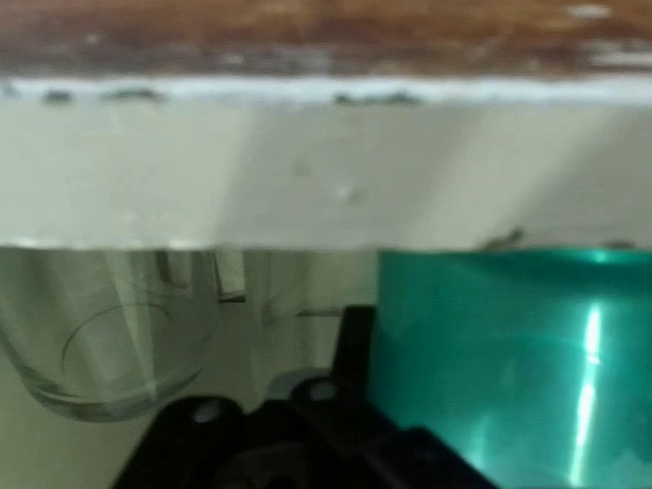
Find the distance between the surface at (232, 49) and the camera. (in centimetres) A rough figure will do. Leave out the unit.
8
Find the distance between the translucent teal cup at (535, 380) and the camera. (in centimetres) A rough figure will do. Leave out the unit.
12
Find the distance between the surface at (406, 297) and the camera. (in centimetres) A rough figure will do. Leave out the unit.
14
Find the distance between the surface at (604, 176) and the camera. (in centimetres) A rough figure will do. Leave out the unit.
8
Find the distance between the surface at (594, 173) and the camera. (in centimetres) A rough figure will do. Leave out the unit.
8
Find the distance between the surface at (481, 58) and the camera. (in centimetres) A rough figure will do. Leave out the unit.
8
